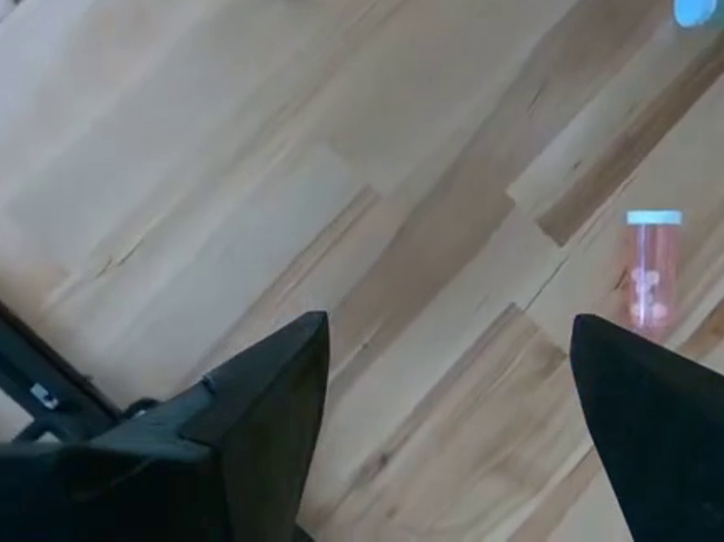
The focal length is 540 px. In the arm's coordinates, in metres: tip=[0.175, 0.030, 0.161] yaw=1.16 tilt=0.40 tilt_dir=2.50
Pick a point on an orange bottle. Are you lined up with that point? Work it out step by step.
Orange bottle: pixel (651, 224)
Spot straight below the gripper: (401, 294)
Error right in the image ~ 0.132 m
Error up in the image ~ 0.037 m
Image right, in the arm's axes = (cos(yaw), sin(yaw)) = (cos(1.16), sin(1.16)) = (0.399, 0.917)
Image up, in the arm's axes = (-sin(yaw), cos(yaw)) = (-0.917, 0.399)
Move = error right * image right + error up * image up = 0.132 * (0.399, 0.917) + 0.037 * (-0.917, 0.399) = (0.019, 0.136) m
Goal = tip + move = (0.175, 0.030) + (0.019, 0.136) = (0.194, 0.166) m
Distance to move = sqrt(0.019**2 + 0.136**2) = 0.137 m
Lined up (within 0.02 m)? 0.137 >= 0.02, so no
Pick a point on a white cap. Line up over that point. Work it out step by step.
White cap: pixel (696, 0)
Spot straight below the gripper: (401, 294)
Error right in the image ~ 0.157 m
Error up in the image ~ 0.157 m
Image right, in the arm's axes = (cos(yaw), sin(yaw)) = (cos(1.16), sin(1.16)) = (0.399, 0.917)
Image up, in the arm's axes = (-sin(yaw), cos(yaw)) = (-0.917, 0.399)
Move = error right * image right + error up * image up = 0.157 * (0.399, 0.917) + 0.157 * (-0.917, 0.399) = (-0.081, 0.207) m
Goal = tip + move = (0.175, 0.030) + (-0.081, 0.207) = (0.094, 0.237) m
Distance to move = sqrt((-0.081)**2 + 0.207**2) = 0.222 m
Lined up already (within 0.02 m)? 0.222 >= 0.02, so no
